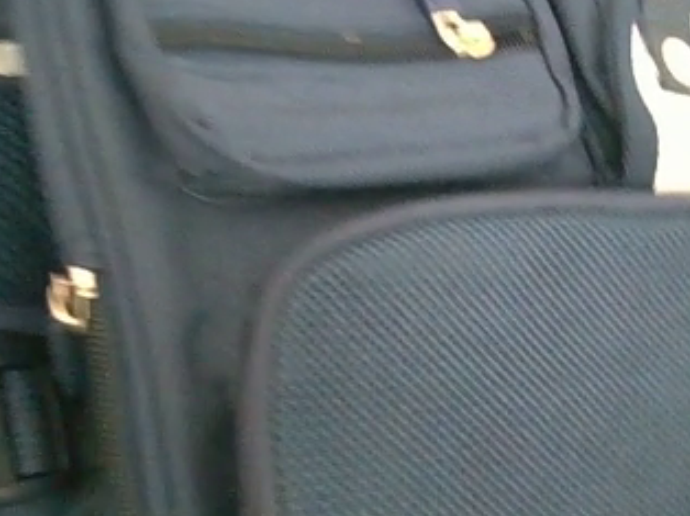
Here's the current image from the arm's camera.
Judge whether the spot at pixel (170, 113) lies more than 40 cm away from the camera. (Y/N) N
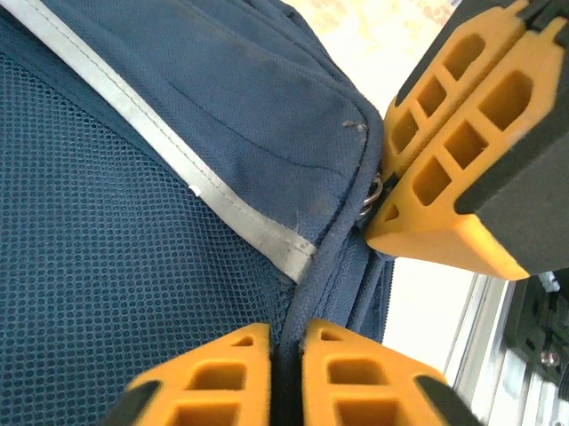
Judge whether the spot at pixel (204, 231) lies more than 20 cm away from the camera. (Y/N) N
